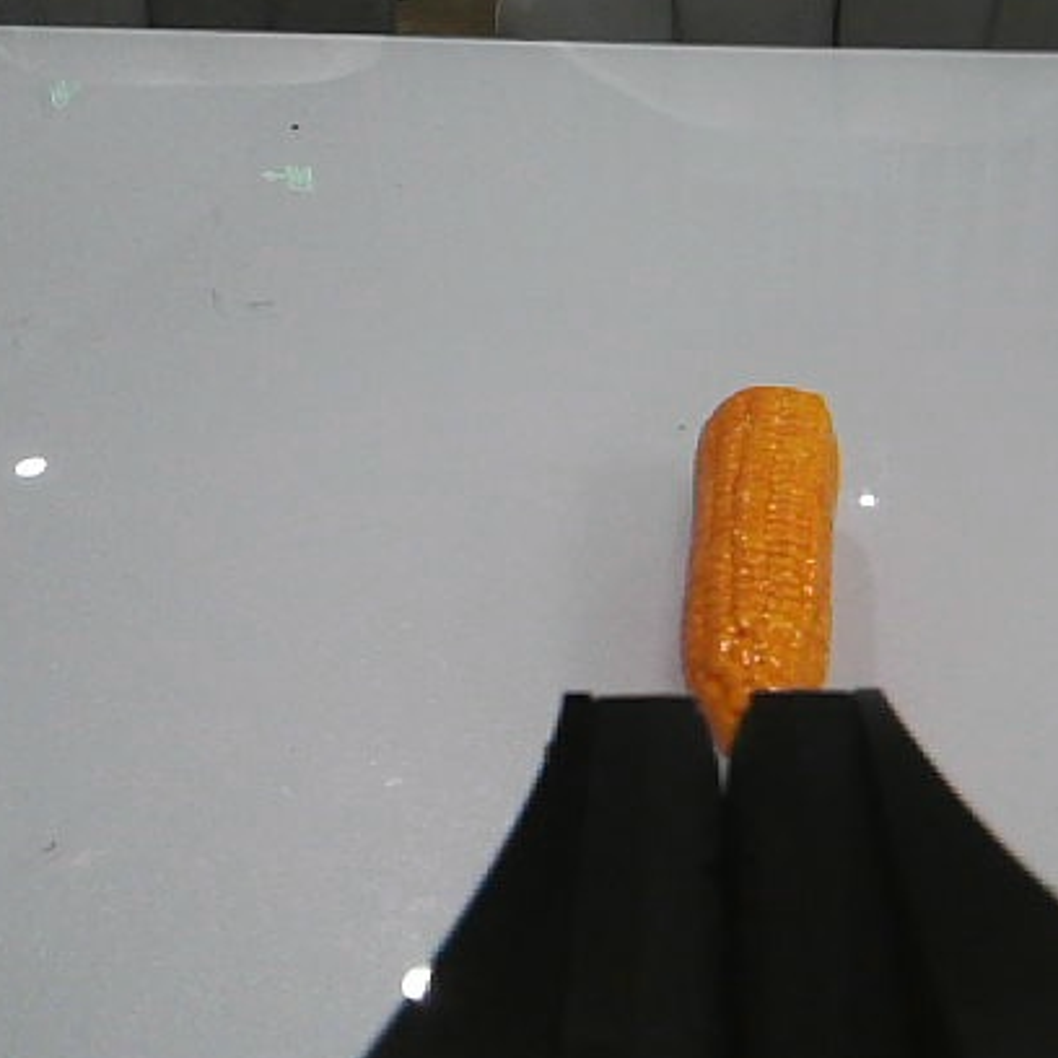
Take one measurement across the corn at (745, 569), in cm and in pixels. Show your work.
Physical span ≈ 3.7 cm
Edges: (687, 567), (830, 573)
Span in the image = √((830 − 687)² + (573 − 567)²) = 143 px
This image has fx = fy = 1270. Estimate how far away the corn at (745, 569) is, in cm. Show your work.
Distance from the camera = focal length × physical span / span in the image = 1270 × 3.7 / 143 = 32.9 cm
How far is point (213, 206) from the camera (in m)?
0.625
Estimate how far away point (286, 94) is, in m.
0.766
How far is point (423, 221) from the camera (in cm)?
61.0
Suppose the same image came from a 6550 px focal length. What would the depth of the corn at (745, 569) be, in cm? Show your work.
Distance from the camera = focal length × physical span / span in the image = 6550 × 3.7 / 143 = 169.5 cm
